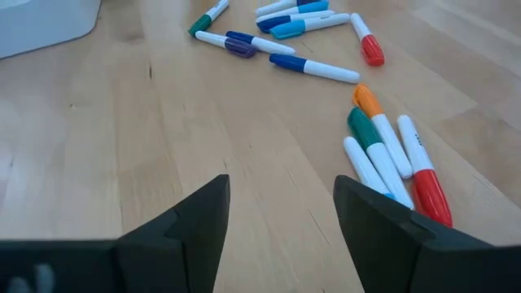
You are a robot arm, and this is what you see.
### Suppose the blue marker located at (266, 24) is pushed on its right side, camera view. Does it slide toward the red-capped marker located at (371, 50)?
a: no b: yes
a: no

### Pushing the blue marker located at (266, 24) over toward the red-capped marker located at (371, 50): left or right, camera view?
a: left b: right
b: right

